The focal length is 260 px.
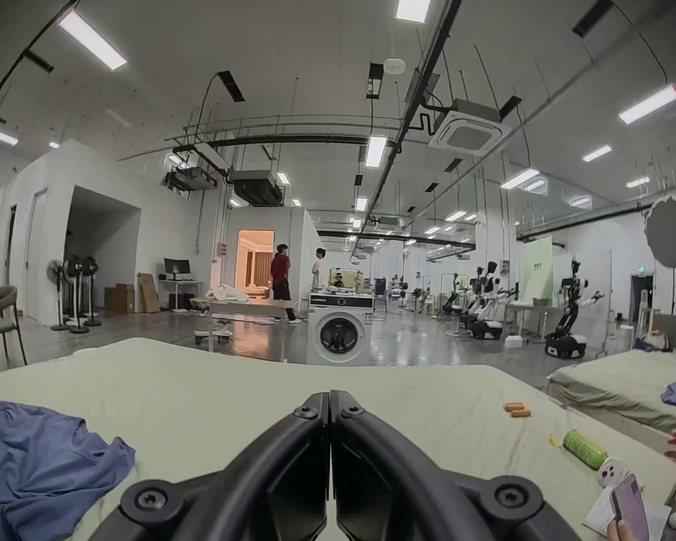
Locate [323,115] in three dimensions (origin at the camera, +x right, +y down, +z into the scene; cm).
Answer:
(-36.1, -413.1, 602.3)

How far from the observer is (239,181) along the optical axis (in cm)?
599.5

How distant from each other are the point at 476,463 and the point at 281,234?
7.416 meters

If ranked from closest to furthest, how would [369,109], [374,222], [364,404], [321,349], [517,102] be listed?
[364,404] < [321,349] < [517,102] < [369,109] < [374,222]

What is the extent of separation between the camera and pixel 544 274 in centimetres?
420.3

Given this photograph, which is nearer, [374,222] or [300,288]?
[300,288]

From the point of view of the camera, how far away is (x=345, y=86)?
193.64 inches

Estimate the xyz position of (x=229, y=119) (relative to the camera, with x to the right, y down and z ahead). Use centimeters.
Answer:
(-300.0, -425.0, 596.8)

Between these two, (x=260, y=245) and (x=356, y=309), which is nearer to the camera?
(x=356, y=309)

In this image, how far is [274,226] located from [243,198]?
127.1 cm

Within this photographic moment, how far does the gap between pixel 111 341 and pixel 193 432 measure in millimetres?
3412

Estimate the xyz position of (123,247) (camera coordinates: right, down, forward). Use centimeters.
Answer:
(-490.7, -60.7, 451.1)

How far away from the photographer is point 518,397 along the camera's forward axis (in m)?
0.728

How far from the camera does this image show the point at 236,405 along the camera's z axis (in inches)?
26.96

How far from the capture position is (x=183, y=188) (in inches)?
243.91

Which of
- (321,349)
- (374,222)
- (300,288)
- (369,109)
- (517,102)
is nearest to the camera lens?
(321,349)

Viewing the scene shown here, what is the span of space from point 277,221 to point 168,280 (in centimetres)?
354.1

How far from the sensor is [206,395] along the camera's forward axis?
710 millimetres

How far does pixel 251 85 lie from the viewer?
480.0 cm

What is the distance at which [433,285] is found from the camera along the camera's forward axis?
27.279 ft

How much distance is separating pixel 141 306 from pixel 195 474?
5981mm

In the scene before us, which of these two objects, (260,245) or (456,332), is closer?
(456,332)

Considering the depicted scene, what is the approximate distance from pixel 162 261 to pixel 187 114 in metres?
4.168
